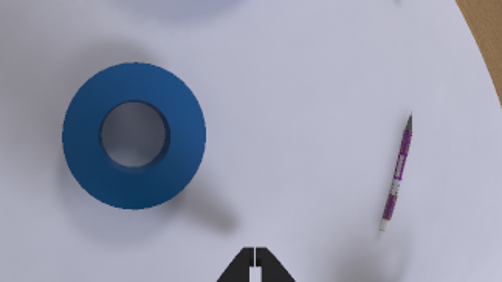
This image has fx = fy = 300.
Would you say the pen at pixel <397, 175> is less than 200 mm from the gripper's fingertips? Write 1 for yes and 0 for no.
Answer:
1
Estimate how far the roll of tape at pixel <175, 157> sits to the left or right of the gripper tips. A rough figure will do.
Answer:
left by 36 mm
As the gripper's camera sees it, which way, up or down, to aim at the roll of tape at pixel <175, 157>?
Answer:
up
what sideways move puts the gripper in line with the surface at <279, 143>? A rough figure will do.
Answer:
right by 14 mm
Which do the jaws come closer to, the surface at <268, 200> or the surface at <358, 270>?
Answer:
the surface at <268, 200>
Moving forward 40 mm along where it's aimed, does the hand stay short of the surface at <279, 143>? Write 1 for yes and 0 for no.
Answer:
0
